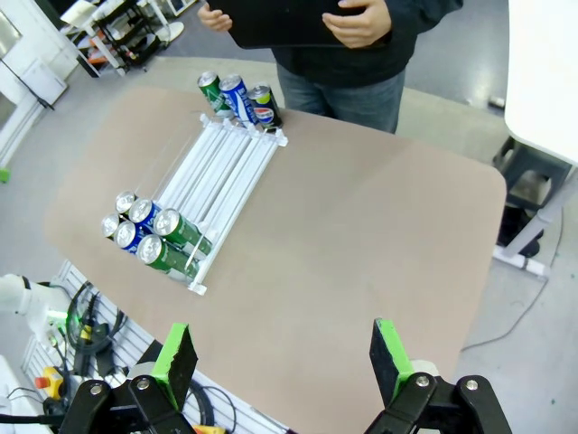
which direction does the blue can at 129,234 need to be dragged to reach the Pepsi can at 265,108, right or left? Right.
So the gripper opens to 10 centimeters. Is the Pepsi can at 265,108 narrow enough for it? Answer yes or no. Yes.
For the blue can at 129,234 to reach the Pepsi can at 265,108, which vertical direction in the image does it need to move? Up.
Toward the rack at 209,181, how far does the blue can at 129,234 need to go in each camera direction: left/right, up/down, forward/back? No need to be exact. Right: 11 centimeters, up: 11 centimeters, forward: 17 centimeters.
